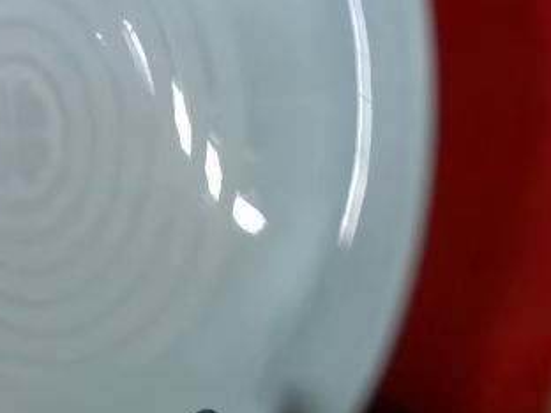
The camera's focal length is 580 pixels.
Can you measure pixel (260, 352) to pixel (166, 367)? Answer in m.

0.023 metres

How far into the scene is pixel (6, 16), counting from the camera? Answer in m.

0.129 metres

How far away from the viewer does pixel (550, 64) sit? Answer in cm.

8.3 centimetres

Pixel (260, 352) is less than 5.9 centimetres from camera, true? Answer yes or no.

No

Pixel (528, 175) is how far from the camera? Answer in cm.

8.6 centimetres

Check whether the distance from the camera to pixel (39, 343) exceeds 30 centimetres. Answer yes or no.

No

